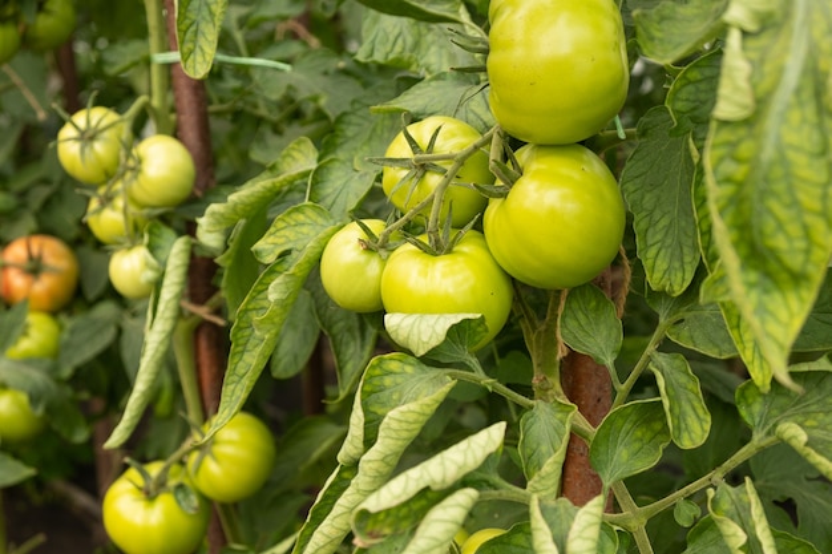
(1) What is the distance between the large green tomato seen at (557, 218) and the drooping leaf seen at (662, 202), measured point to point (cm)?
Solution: ~6.0 cm
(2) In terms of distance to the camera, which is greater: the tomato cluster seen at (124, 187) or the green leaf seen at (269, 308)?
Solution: the tomato cluster
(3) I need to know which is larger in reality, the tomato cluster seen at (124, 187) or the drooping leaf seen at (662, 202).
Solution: the tomato cluster
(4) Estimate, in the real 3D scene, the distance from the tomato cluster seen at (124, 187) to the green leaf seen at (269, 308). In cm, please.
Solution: ~31.9 cm
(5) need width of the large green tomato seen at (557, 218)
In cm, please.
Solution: ~7.2 cm
